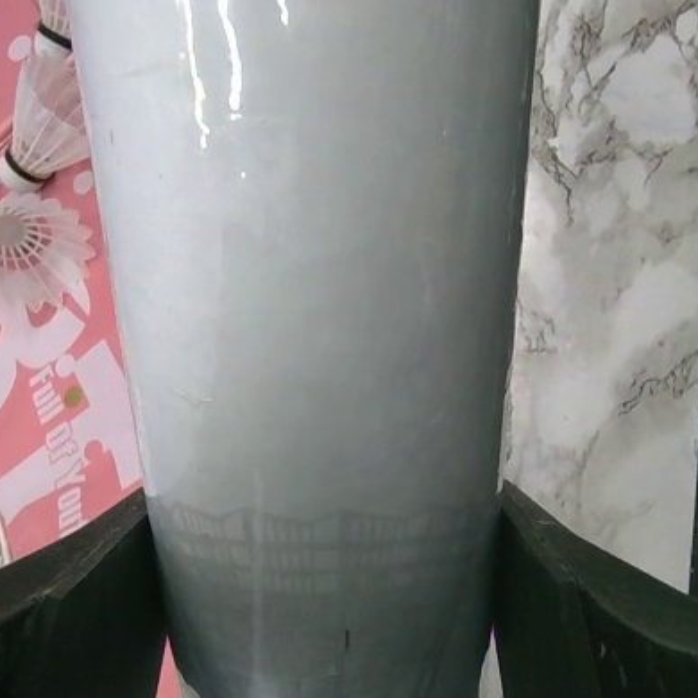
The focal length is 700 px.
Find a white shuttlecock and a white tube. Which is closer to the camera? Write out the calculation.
White shuttlecock: at (31, 253), depth ≈ 41.0 cm
White tube: at (310, 133), depth ≈ 7.8 cm
Compare the depths: 7.8 < 41.0
Answer: white tube
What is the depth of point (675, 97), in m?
0.317
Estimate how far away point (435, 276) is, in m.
0.087
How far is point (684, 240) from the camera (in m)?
0.301
